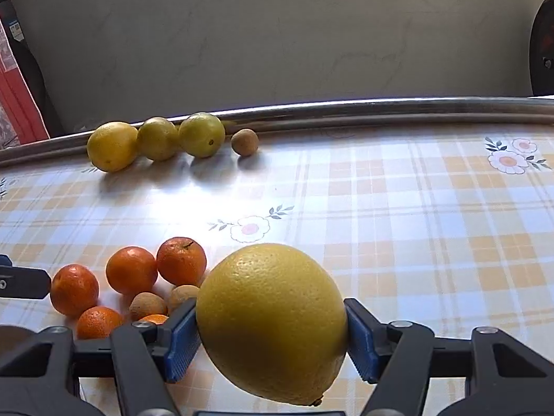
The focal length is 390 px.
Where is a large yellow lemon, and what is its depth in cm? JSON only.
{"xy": [272, 323], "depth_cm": 10.5}
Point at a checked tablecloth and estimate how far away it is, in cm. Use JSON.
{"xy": [455, 242], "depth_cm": 25.3}
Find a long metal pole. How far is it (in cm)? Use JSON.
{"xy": [377, 110], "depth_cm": 38.0}
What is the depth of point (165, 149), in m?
0.400
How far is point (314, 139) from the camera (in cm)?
39.2
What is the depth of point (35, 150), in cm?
48.8
